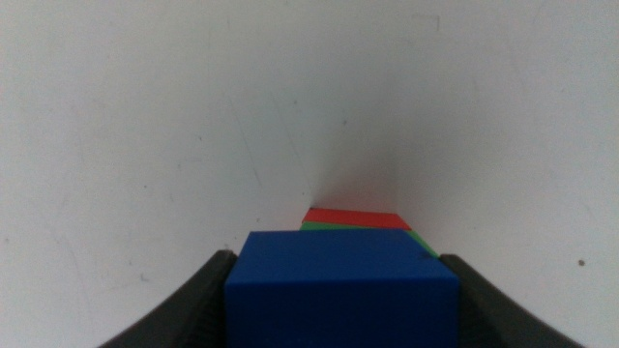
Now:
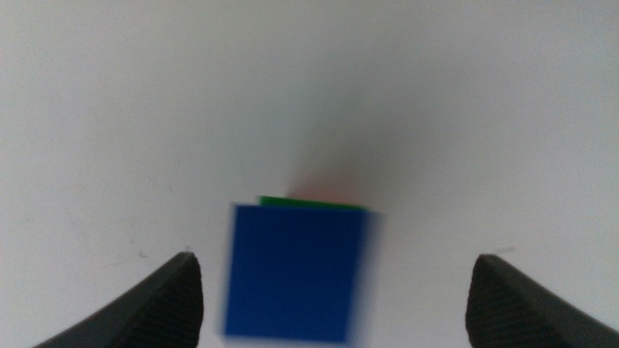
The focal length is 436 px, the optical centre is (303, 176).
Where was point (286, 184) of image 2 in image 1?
[311, 191]
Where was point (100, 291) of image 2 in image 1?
[96, 320]
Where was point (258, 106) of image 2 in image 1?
[274, 95]
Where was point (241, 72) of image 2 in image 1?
[251, 51]
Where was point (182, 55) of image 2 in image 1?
[177, 31]
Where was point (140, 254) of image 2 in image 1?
[141, 277]
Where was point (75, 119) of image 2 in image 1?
[51, 116]
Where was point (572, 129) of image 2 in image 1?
out of view
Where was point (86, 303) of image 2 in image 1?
[82, 334]
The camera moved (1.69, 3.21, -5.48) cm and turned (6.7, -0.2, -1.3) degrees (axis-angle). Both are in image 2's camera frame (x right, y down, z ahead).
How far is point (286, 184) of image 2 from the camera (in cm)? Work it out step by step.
Same point in image 1: (311, 191)
Lens distortion: small
Without the rotation = (311, 191) rotated by (-6.7, 0.2, 1.3) degrees = (312, 243)
Disparity in y = 243 - 184 = 59 px
Pixels from centre = 243 - 176 = 67 px
Depth = (focal length × move down - pixels from centre × move ahead) / disparity = (436 × 3.21 - 67 × (-5.48)) / 59 = (1399.56 - (-367.16)) / 59 = 1766.72 / 59 = 29.9 cm
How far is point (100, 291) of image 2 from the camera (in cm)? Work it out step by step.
Same point in image 1: (96, 320)
Lens distortion: small
Without the rotation = (96, 320) rotated by (-6.7, 0.2, 1.3) degrees = (84, 374)
Disparity in y = 374 - 291 = 83 px
Pixels from centre = 374 - 176 = 198 px
Depth = (focal length × move down - pixels from centre × move ahead) / disparity = (436 × 3.21 - 198 × (-5.48)) / 83 = (1399.56 - (-1085.04)) / 83 = 2484.6 / 83 = 29.9 cm
